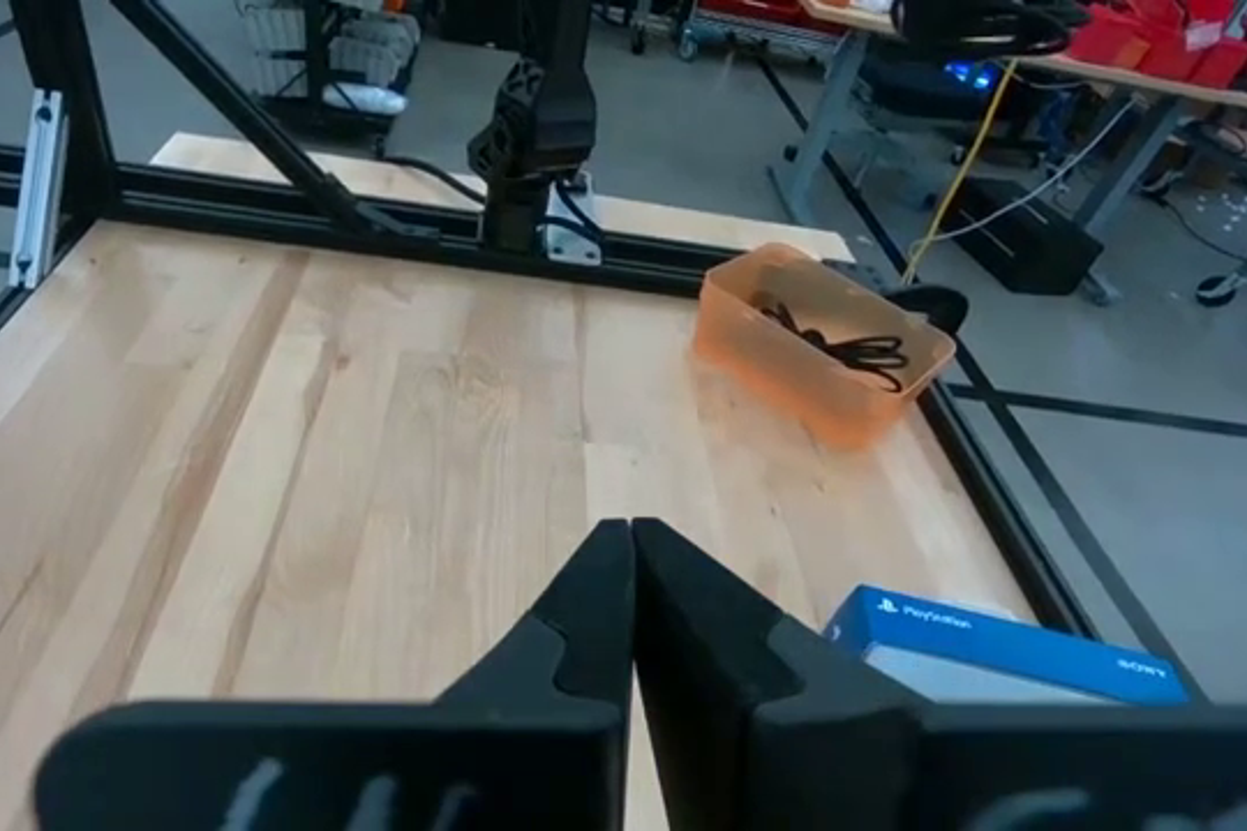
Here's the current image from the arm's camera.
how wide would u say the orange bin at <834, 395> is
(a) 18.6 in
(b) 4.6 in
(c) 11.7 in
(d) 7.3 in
d
